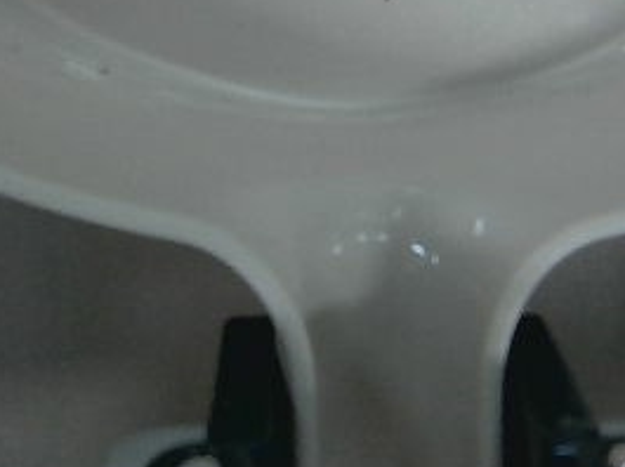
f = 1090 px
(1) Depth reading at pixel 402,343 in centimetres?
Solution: 14
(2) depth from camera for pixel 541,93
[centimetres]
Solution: 19
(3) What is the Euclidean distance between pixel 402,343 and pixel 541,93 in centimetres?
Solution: 6
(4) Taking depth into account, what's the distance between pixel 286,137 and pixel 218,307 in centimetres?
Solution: 9
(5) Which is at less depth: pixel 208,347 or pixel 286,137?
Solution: pixel 286,137
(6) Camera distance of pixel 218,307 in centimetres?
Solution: 26
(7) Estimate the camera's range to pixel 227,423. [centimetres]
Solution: 12
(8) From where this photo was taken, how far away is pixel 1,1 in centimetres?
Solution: 18
